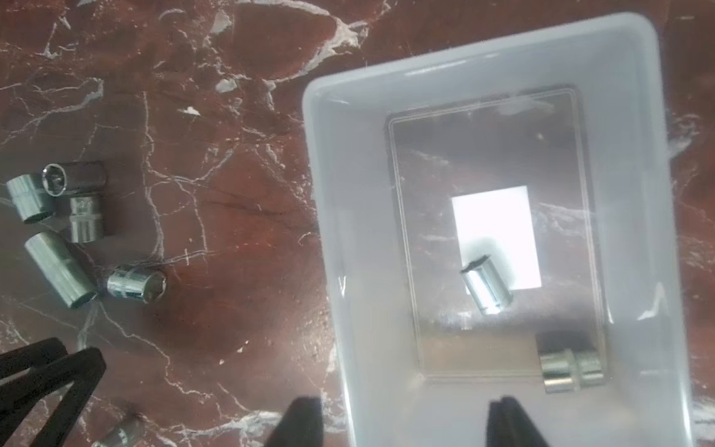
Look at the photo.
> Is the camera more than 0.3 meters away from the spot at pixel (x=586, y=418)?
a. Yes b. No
b
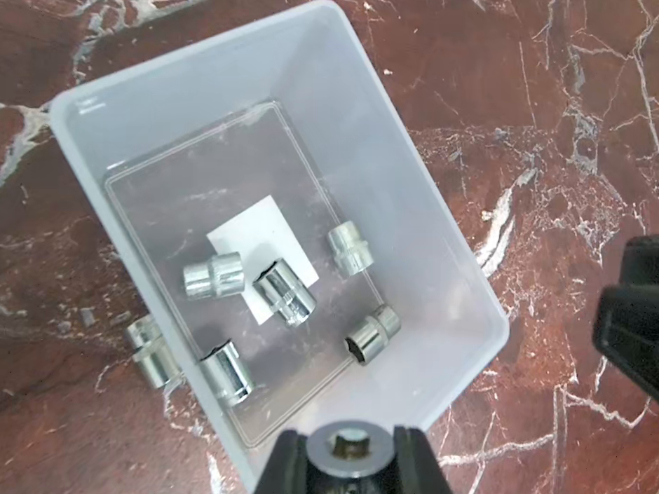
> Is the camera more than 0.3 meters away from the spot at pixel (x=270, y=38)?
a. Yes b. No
b
